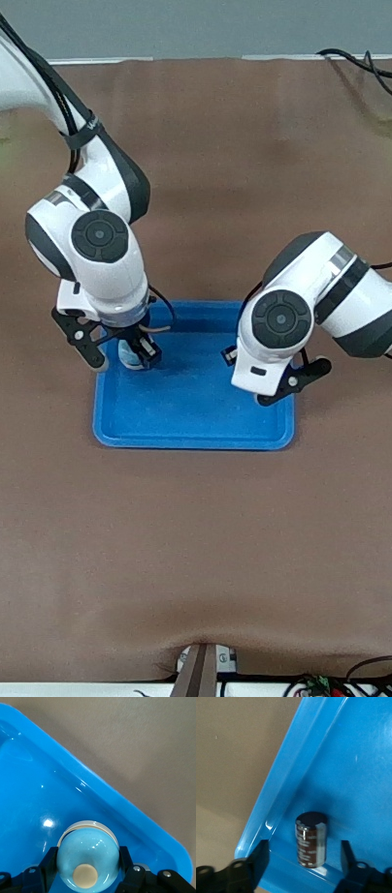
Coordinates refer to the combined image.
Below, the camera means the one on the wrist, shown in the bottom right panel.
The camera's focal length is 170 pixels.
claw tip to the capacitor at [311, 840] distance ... 3.0 cm
